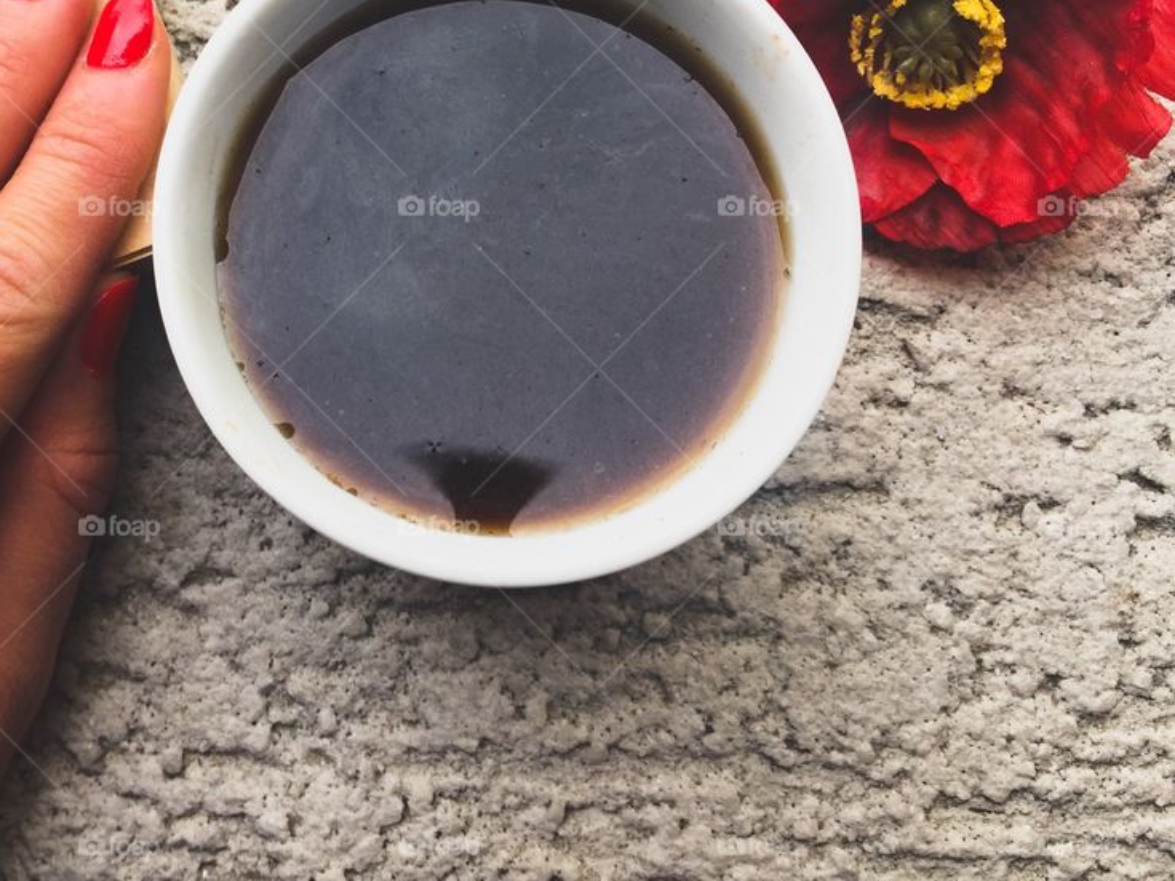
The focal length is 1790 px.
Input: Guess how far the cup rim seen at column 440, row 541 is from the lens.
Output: ~24 centimeters.
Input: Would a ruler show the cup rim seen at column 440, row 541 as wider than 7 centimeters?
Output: Yes.
